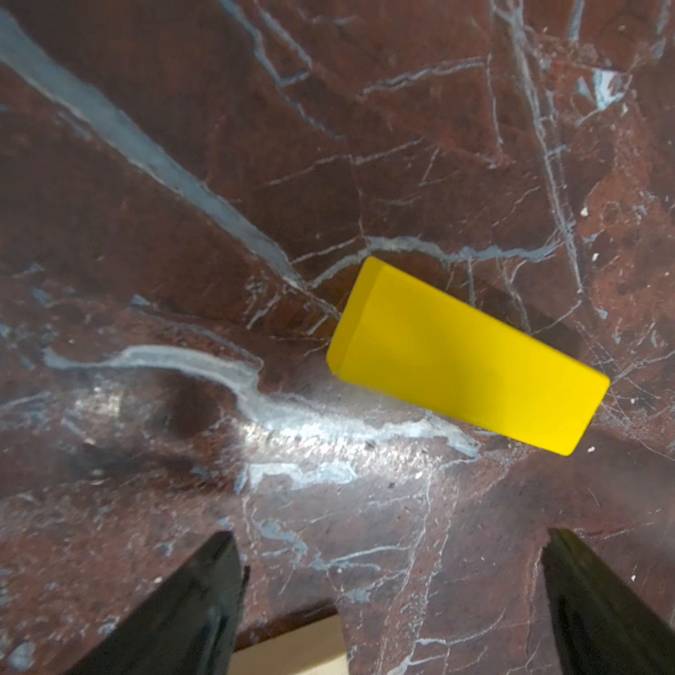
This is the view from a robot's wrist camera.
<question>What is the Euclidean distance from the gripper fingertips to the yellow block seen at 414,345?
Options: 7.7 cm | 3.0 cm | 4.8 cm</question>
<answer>4.8 cm</answer>
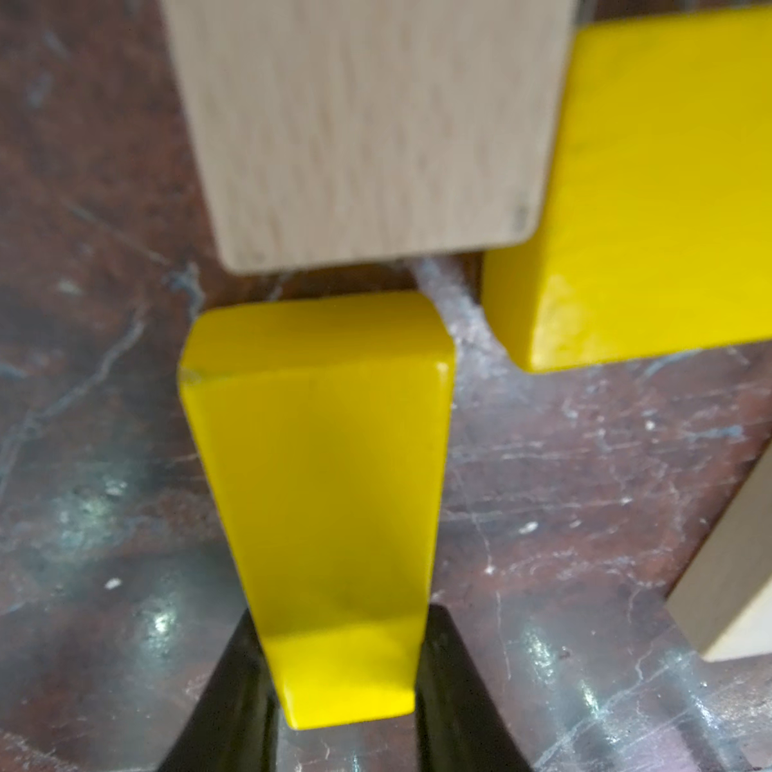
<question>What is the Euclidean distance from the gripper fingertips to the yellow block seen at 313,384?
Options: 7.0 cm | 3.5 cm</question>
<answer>7.0 cm</answer>
